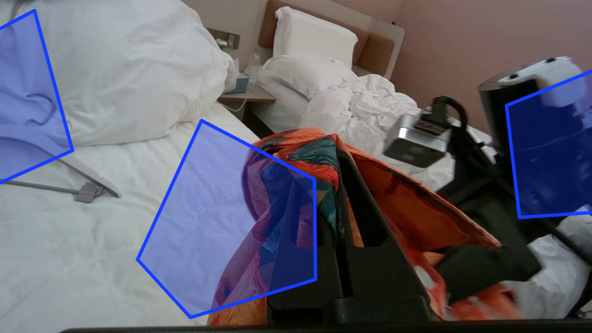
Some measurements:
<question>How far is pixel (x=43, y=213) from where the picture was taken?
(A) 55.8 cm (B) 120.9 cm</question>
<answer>A</answer>
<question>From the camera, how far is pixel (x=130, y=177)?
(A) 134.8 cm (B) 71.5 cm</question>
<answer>B</answer>
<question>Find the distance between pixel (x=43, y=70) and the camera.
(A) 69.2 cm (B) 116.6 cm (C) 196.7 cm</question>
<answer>A</answer>
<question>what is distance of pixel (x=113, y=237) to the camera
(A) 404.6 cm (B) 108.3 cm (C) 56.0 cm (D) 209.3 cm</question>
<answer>C</answer>
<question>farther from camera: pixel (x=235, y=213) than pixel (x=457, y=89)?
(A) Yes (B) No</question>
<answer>B</answer>
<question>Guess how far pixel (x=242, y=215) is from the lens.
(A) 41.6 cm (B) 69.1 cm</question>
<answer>B</answer>
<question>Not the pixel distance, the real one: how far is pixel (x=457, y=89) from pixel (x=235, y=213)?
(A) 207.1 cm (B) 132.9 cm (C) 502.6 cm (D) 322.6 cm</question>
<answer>A</answer>
